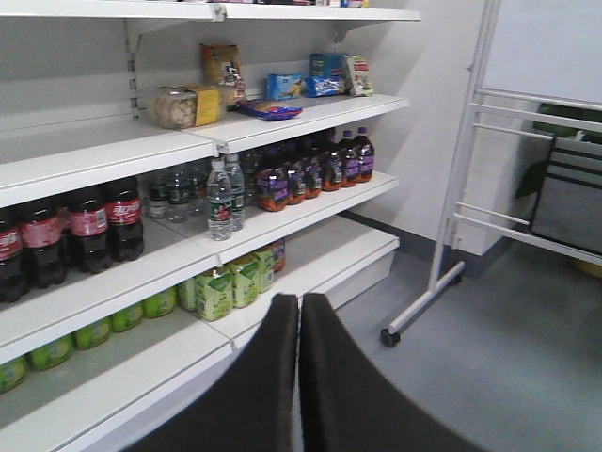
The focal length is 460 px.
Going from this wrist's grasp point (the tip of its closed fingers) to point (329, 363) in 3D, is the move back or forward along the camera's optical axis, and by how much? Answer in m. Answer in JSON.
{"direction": "back", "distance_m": 0.037}

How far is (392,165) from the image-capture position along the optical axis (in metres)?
2.022

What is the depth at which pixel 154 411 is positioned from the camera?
111.0cm

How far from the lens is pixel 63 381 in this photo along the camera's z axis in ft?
3.587

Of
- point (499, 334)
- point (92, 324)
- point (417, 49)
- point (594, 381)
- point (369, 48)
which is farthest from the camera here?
point (369, 48)

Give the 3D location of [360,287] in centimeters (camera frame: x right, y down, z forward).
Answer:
(23.5, 29.3, 176.1)

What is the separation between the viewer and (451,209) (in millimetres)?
1542

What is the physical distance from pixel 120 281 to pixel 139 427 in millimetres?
346

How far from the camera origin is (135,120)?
1.242 m

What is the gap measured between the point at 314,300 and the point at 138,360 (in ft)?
3.896

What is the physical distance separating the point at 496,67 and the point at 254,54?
741mm

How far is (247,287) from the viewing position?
54.07 inches

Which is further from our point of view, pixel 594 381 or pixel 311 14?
pixel 594 381

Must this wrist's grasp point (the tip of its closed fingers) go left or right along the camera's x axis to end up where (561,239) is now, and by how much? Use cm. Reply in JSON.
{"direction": "right", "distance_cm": 74.6}

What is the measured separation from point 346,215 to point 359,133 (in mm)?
671

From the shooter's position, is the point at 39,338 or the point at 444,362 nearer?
the point at 39,338

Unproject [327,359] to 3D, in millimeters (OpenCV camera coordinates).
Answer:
(5, 27, 85)

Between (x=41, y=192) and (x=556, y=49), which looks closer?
(x=41, y=192)

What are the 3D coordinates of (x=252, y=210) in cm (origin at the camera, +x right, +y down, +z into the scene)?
(-14.3, 0.1, 144.7)

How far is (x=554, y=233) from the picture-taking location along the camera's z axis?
133.9cm

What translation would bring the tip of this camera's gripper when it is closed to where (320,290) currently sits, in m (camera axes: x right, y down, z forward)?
(0.071, 0.233, 1.404)

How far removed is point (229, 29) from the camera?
143.6 cm

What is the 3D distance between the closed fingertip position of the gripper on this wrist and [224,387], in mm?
47

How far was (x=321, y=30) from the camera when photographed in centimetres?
174.5

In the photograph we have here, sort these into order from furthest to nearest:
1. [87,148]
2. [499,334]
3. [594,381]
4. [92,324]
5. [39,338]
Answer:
[499,334]
[594,381]
[92,324]
[87,148]
[39,338]

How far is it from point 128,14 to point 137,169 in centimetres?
28.7

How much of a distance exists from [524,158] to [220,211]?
4.325ft
